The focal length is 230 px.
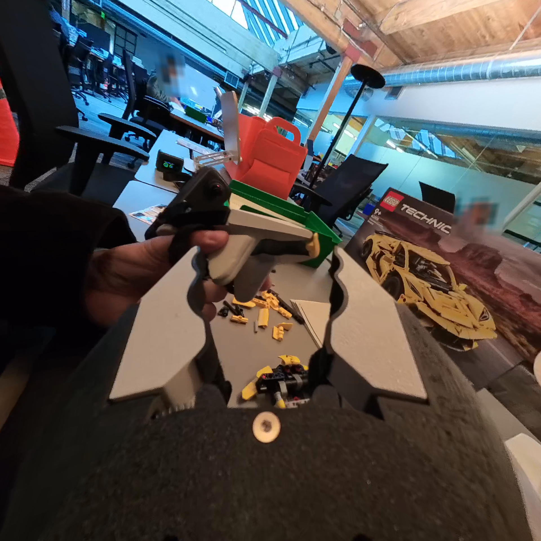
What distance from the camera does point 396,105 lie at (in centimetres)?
481.4

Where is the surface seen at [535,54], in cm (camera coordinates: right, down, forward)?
(272.1, -221.2, 232.8)

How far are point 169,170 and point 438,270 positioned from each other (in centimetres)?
76.5

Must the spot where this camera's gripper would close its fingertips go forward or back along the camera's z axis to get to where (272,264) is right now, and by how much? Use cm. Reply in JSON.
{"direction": "forward", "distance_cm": 4.0}

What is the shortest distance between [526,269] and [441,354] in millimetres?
455

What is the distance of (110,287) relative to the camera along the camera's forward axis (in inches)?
8.01

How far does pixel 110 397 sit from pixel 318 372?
25.7cm

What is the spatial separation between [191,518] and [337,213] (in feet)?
4.48

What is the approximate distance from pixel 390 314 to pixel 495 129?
505.1 centimetres

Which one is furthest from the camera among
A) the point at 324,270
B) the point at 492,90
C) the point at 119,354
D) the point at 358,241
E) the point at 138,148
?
the point at 492,90

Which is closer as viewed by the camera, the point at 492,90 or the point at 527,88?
the point at 527,88

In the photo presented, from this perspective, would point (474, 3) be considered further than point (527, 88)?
No

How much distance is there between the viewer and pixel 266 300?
401mm

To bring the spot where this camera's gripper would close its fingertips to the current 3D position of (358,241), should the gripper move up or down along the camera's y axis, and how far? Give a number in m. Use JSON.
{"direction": "up", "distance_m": 0.061}

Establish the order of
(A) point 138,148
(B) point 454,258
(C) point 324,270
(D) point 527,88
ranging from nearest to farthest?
(B) point 454,258, (C) point 324,270, (A) point 138,148, (D) point 527,88

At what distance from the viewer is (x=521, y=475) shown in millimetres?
317

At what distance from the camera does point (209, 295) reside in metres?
0.20

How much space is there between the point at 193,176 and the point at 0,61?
846 millimetres

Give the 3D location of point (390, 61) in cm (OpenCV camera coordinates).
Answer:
(245.3, -428.0, 464.4)

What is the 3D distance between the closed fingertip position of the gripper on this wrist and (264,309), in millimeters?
233

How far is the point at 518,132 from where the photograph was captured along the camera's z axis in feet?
10.25

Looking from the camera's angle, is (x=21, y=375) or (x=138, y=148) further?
(x=138, y=148)

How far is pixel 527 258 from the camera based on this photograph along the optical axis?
359 mm

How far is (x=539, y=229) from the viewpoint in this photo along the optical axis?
3.31 metres

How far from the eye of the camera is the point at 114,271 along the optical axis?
199 mm

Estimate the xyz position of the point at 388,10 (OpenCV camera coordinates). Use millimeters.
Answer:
(1956, -4317, 3766)

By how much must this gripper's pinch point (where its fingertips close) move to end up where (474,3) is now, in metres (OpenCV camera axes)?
(2.380, -3.097, 2.493)
